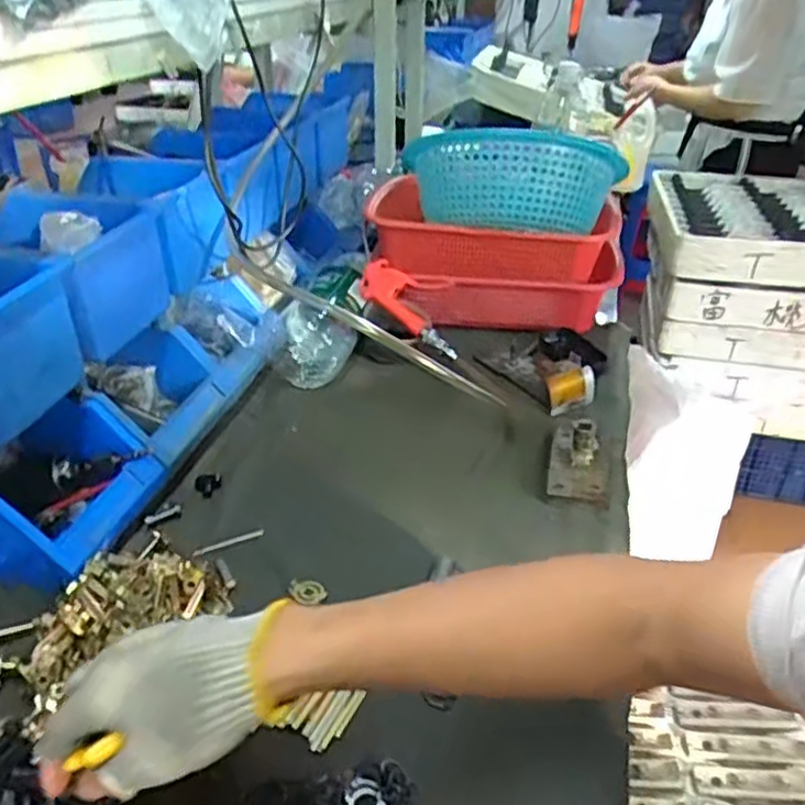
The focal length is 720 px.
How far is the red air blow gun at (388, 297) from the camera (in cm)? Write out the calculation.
Edges: (361, 281), (458, 356)
Physical span ≈ 16.3 cm
Span in pixels = √((458 − 361)² + (356 − 281)²) = 123 px
Distance = focal length × physical span ÷ span in pixels = 720 × 16.3 ÷ 123 = 95.4 cm
